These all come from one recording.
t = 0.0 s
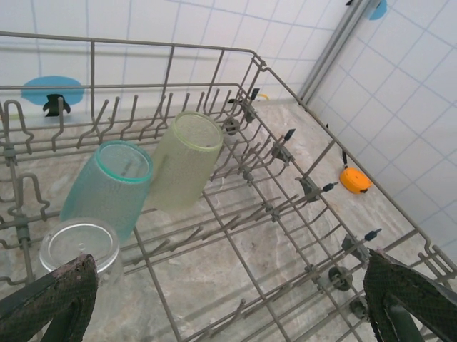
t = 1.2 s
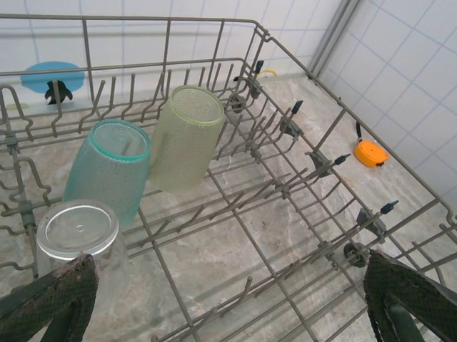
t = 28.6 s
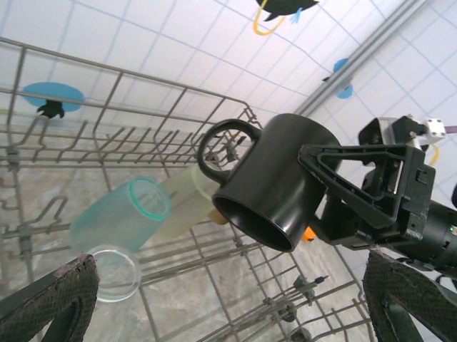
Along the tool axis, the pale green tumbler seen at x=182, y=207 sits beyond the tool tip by 216 mm.
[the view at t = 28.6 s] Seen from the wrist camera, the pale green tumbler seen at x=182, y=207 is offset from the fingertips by 58 mm left.
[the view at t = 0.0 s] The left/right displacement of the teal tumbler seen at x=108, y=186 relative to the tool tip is 107 mm left.
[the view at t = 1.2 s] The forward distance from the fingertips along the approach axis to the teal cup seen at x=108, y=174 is 142 mm.
